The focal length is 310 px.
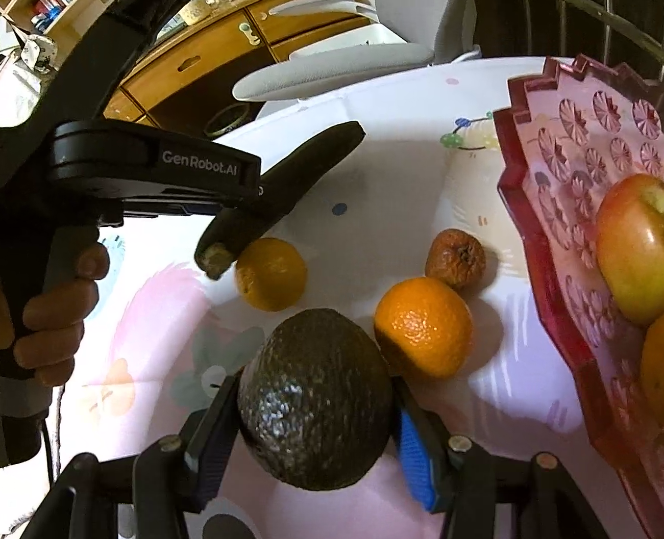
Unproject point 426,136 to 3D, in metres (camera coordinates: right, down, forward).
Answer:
(0.072, -0.102, 0.215)

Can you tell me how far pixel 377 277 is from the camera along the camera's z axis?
17.3 centimetres

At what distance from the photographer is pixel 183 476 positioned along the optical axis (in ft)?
0.201

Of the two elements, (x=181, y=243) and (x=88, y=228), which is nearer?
(x=88, y=228)

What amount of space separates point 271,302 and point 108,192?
0.103 m

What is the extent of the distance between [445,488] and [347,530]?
3.52 inches

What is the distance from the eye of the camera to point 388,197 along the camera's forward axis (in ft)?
0.647

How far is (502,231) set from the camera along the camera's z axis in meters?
0.161

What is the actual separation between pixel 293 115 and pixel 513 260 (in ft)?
0.793

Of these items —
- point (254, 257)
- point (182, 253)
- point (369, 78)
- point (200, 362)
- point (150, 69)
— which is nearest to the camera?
point (254, 257)

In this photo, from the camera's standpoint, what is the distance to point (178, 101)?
996mm

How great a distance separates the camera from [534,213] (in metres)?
0.088

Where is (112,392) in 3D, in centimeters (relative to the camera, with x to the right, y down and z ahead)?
(-18.4, 9.9, 19.9)

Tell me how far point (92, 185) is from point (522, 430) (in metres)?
0.196

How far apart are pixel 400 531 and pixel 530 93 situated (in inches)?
8.78

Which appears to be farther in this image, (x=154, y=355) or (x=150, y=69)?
(x=150, y=69)

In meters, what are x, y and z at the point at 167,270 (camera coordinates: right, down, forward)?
(-0.138, -0.002, 0.238)

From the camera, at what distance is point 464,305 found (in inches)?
4.51

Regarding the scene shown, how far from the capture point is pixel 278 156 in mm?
257

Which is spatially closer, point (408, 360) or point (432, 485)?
point (432, 485)

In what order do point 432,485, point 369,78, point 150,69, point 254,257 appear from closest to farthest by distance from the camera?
point 432,485 → point 254,257 → point 369,78 → point 150,69

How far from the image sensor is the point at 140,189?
0.294ft

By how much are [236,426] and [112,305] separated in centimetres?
23.2
